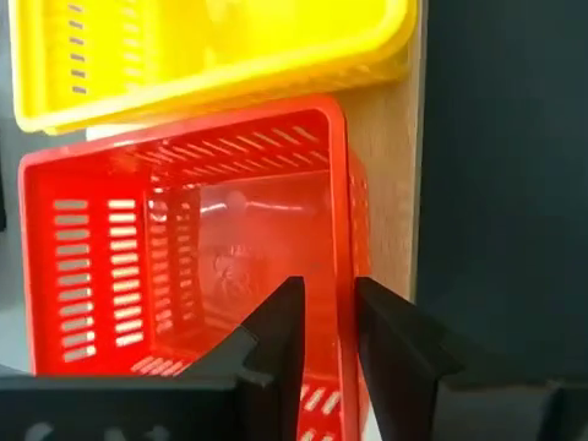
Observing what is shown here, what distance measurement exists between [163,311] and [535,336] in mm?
238

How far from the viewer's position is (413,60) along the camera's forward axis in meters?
0.15

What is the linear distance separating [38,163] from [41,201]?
0.71 inches

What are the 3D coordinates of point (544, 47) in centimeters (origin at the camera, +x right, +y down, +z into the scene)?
(16.0, -11.0, 25.1)

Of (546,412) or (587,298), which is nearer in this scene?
(546,412)

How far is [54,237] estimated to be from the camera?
0.18 m

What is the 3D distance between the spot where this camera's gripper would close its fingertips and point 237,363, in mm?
52

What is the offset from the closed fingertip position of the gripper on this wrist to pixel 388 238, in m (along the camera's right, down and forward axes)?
(0.029, -0.013, 0.053)

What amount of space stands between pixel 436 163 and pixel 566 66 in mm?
96

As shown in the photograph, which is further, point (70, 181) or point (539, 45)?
point (539, 45)

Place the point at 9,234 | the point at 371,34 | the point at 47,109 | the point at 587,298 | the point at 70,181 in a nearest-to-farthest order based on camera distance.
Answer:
the point at 371,34 → the point at 47,109 → the point at 70,181 → the point at 587,298 → the point at 9,234

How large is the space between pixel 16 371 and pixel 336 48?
276.9 cm

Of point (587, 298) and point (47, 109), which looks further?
point (587, 298)

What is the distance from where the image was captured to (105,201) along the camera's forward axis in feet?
0.65

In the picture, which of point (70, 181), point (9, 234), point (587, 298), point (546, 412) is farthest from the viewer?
point (9, 234)

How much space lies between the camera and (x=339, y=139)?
0.334 ft

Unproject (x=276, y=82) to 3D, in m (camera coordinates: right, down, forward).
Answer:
(-0.005, -0.040, 0.116)

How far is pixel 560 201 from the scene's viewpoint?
25.2 centimetres

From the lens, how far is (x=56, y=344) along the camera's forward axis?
174 millimetres

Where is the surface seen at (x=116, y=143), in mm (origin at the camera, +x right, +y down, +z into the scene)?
(-63, -27, 141)

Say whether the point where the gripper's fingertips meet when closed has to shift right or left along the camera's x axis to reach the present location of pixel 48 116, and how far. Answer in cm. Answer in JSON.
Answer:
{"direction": "left", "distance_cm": 10.3}

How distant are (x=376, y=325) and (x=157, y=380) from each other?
2.13 inches

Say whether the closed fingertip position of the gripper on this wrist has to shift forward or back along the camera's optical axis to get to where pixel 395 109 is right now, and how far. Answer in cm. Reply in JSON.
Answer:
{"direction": "forward", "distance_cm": 4.8}

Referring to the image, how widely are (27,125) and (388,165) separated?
143mm

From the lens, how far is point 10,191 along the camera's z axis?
216.0 cm

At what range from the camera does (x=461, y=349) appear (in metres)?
0.07

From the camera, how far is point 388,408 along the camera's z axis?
7.5 cm
